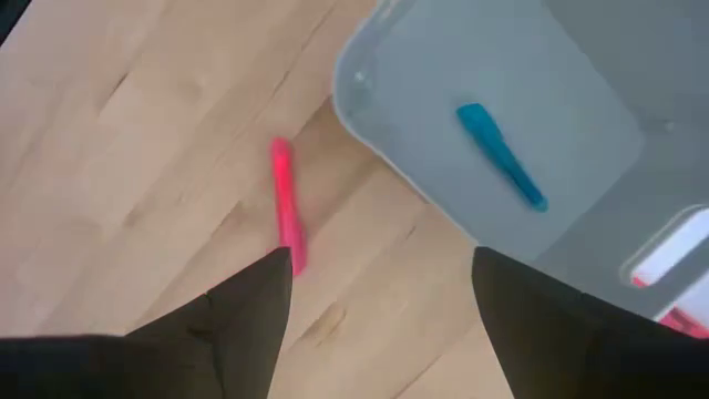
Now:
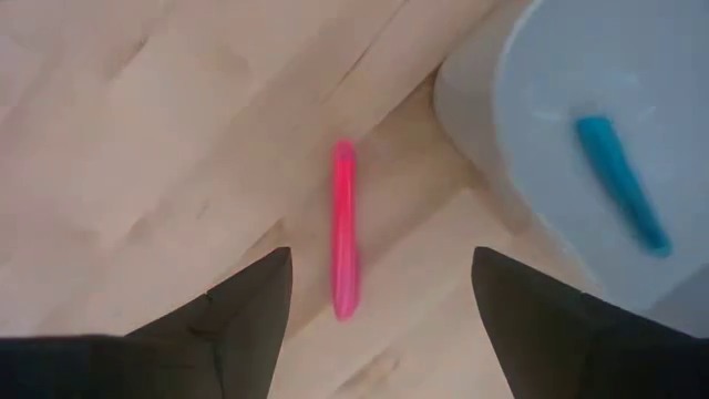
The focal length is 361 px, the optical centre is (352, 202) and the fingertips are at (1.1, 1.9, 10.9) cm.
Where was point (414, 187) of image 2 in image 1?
[338, 171]
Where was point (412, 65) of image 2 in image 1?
[324, 79]
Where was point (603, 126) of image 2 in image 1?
[479, 111]
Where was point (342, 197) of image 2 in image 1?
[283, 183]
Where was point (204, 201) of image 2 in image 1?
[179, 191]
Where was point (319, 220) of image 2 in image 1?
[267, 201]
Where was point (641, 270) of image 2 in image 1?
[528, 225]
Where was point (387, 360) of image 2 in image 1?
[336, 311]
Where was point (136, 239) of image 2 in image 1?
[130, 225]
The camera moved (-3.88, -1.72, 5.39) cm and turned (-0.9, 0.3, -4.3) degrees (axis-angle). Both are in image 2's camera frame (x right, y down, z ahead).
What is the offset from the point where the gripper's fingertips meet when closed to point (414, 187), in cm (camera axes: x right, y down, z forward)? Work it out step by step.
In image 1: (338, 171)
Lens distortion: small
With the camera's turn undone = (338, 171) rotated by (0.9, -0.3, 4.3) degrees = (339, 164)
Shift in x = 339 - 414 = -75 px
Pixels from centre = 339 - 352 = -13 px
Depth = (focal length × move right - pixels from centre × move ahead) / shift = (361 × (-3.88) - (-13) × 5.39) / (-75) = (-1400.68 - (-70.07)) / (-75) = -1330.61 / (-75) = 17.7 cm
Right of the camera = (x - centre x) × depth / focal length = (414 - 352) × 17.7 / 361 = 3.0 cm
Down from the camera = (y - centre y) × depth / focal length = (187 - 202) × 17.7 / 361 = -0.7 cm
Offset = (right, down, depth) - fingertips = (3.0, -0.7, 17.7) - (1.1, 1.9, 10.9) = (1.9, -2.6, 6.8) cm
Between the fingers? no
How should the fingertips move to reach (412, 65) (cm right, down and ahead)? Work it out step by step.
In image 1: (324, 79)
Lens distortion: small
With the camera's turn undone = (324, 79) rotated by (0.9, -0.3, 4.3) degrees = (332, 71)
Shift in x = 332 - 412 = -80 px
Pixels from centre = 332 - 352 = -20 px
Depth = (focal length × move right - pixels from centre × move ahead) / shift = (361 × (-3.88) - (-20) × 5.39) / (-80) = (-1400.68 - (-107.8)) / (-80) = -1292.88 / (-80) = 16.2 cm
Right of the camera = (x - centre x) × depth / focal length = (412 - 352) × 16.2 / 361 = 2.7 cm
Down from the camera = (y - centre y) × depth / focal length = (65 - 202) × 16.2 / 361 = -6.1 cm
Offset = (right, down, depth) - fingertips = (2.7, -6.1, 16.2) - (1.1, 1.9, 10.9) = (1.6, -8.0, 5.3) cm
Between the fingers? no
